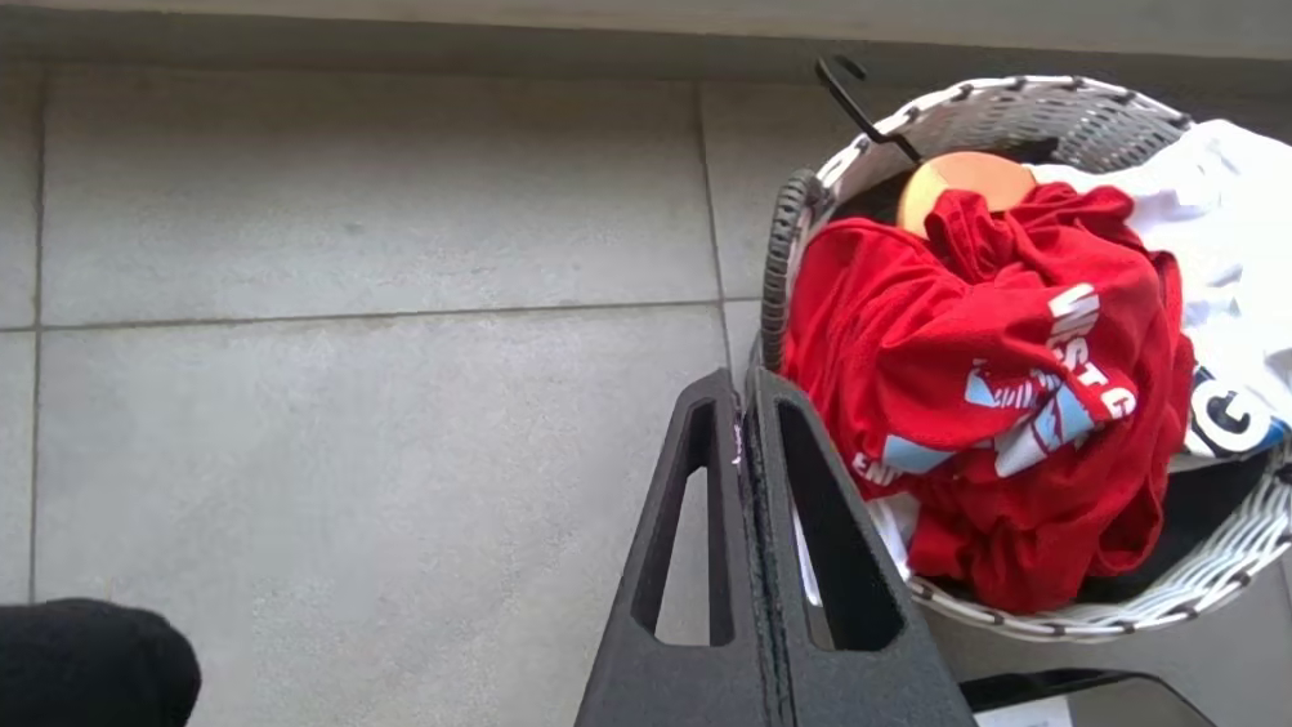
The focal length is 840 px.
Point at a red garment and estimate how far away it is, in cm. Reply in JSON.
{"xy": [988, 346], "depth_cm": 37.5}
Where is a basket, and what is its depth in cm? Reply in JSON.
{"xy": [1113, 126], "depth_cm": 55.2}
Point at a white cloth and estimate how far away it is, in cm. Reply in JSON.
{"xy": [1234, 193], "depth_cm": 51.6}
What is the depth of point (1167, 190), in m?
0.51
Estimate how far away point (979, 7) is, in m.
0.78
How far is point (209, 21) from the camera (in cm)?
70.0
